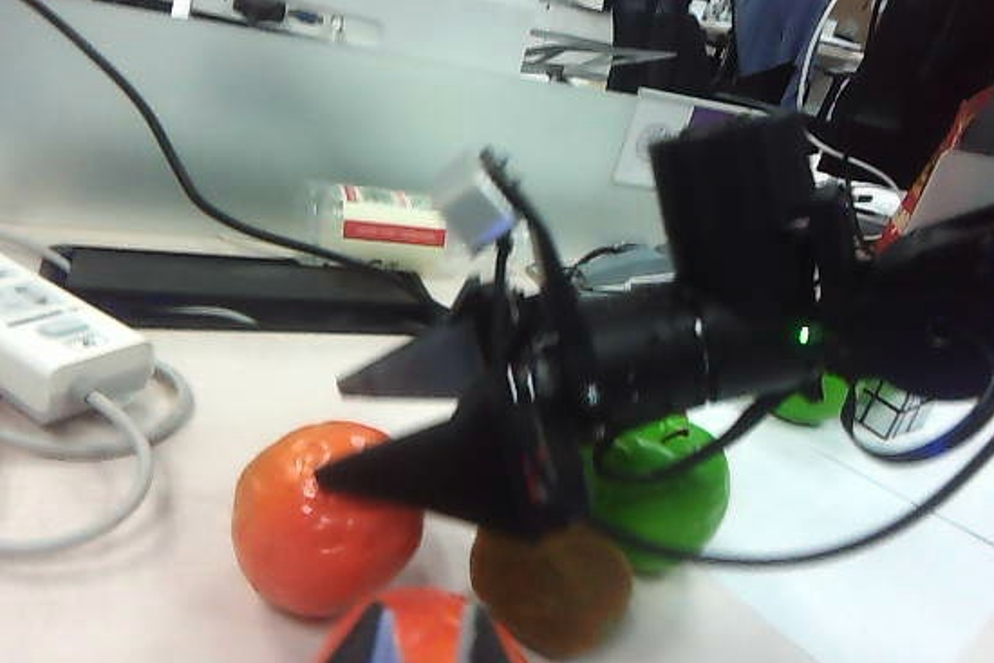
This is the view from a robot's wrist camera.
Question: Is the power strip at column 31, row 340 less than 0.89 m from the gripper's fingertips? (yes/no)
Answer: Yes.

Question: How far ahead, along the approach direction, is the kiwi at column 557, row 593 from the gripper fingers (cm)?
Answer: Still 16.7 cm.

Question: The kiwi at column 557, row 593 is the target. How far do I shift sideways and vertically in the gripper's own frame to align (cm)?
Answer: Go 2.8 cm right and 19.0 cm down.

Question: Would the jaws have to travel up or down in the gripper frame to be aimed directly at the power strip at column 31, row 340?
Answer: It's down in the gripper's frame.

